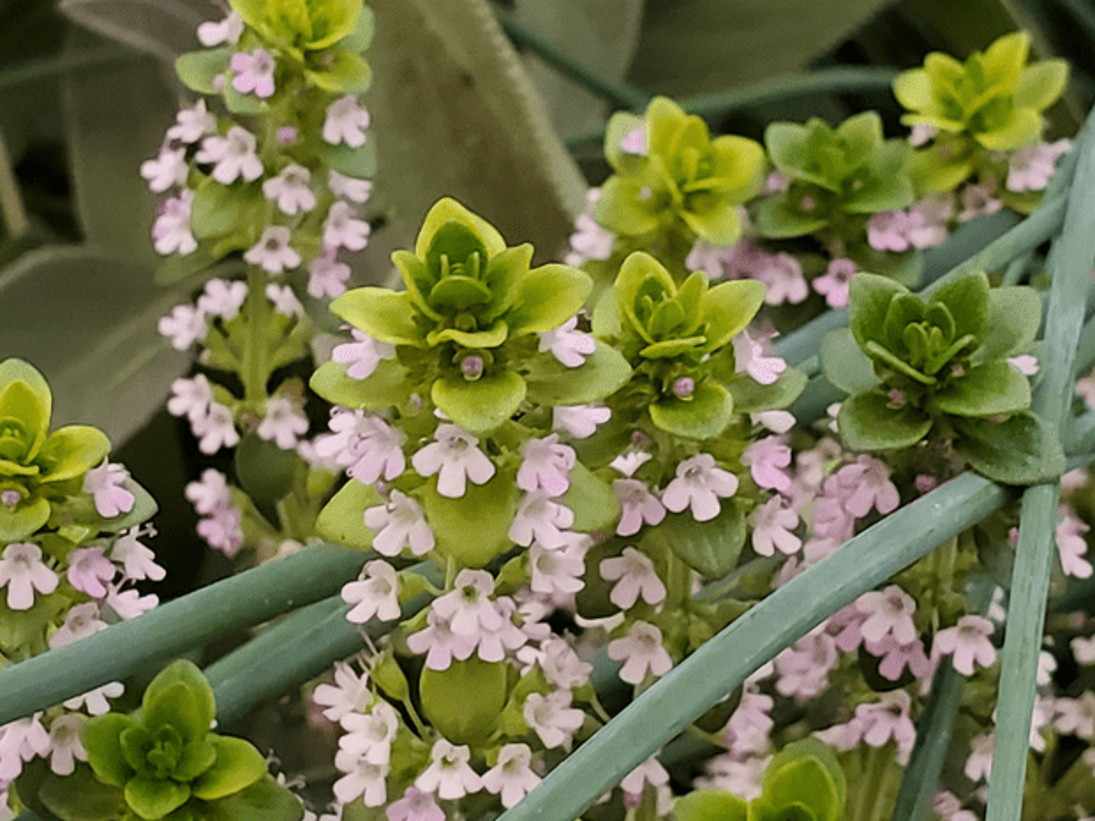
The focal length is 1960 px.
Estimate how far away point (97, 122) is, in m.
0.16
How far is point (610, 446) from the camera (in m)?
0.10
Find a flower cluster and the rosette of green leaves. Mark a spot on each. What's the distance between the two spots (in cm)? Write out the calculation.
Flower cluster: at (263, 235), depth ≈ 11.5 cm
Rosette of green leaves: at (471, 328), depth ≈ 9.2 cm
Difference in the image plane ≈ 1.5 cm
Depth difference = 11.5 - 9.2 = 2.3 cm
Total distance = sqrt(difference in the image plane^2 + depth difference^2) = sqrt(1.5^2 + 2.3^2) = 2.7 cm
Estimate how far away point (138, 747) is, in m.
0.10
